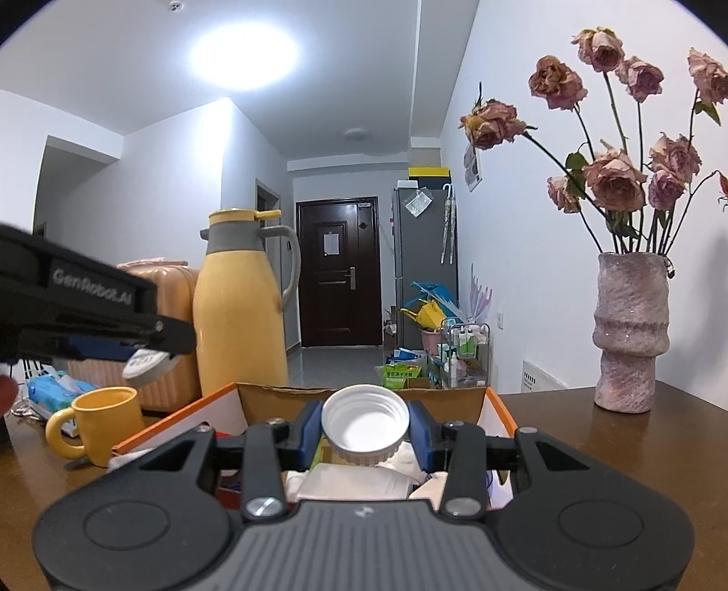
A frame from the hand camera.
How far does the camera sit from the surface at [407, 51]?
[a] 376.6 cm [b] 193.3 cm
[b]

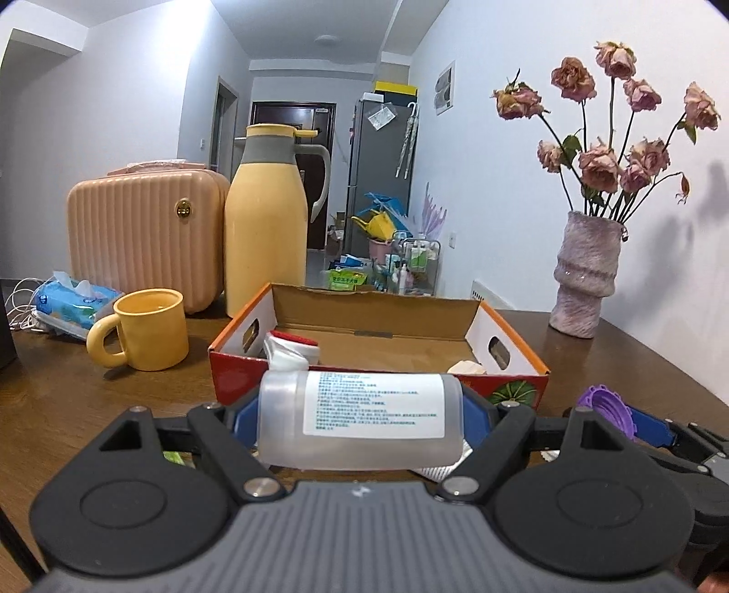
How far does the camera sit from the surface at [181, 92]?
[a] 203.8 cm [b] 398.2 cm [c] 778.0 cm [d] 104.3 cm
[a]

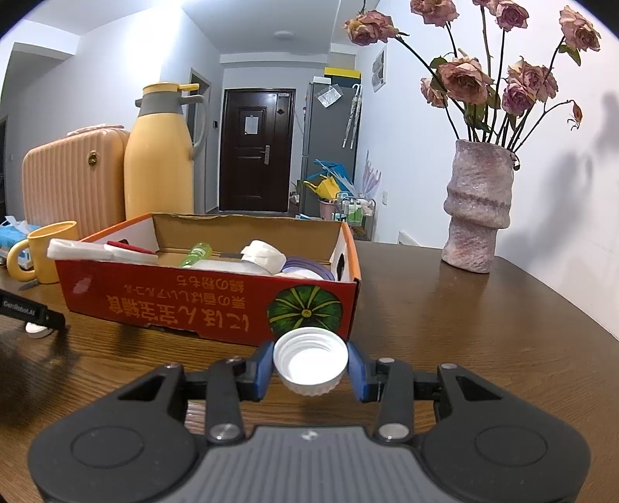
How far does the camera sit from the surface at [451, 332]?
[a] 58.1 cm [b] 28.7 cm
[b]

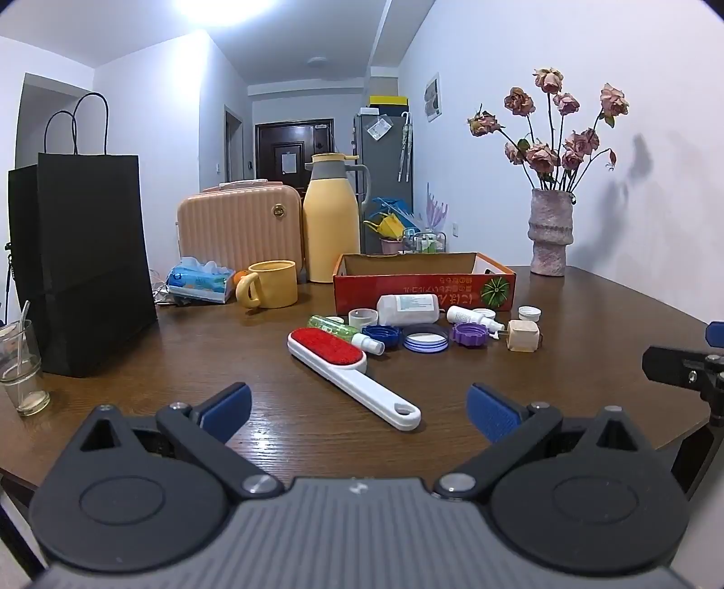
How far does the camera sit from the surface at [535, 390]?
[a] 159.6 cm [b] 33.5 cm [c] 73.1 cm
[b]

